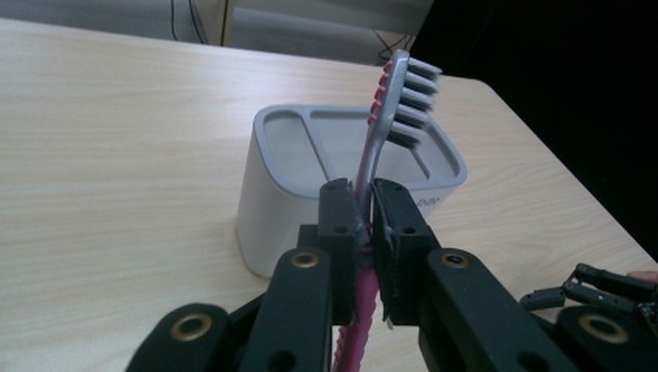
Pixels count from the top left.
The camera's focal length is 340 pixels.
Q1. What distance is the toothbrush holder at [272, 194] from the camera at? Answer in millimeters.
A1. 187mm

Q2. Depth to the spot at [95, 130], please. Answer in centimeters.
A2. 29.6cm

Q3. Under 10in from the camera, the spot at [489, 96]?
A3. no

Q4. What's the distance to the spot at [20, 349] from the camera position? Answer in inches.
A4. 7.4in

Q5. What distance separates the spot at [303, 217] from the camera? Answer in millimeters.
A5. 195mm

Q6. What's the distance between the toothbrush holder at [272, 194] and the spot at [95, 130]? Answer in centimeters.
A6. 21.3cm

